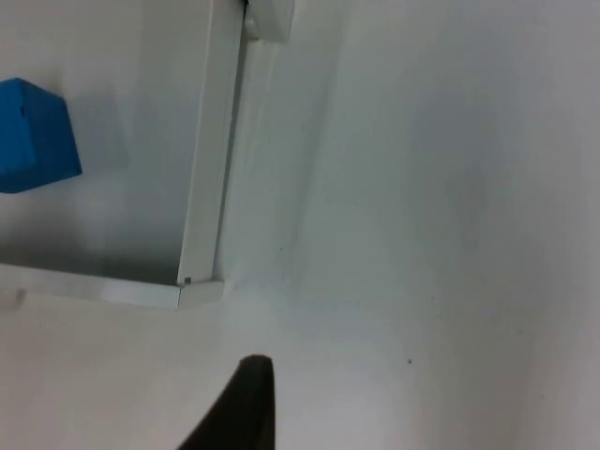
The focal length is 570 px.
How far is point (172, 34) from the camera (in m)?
0.376
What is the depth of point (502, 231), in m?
0.332
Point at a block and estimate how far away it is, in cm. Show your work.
Location: (33, 136)
Endpoints: (40, 88), (40, 186)
Size in the image = 186 − 88 = 98 px
True size ≈ 5.9 cm
Depth = focal length × true size / size in the image = 570 × 5.9 / 98 = 34.3 cm
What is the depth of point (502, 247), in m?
0.330
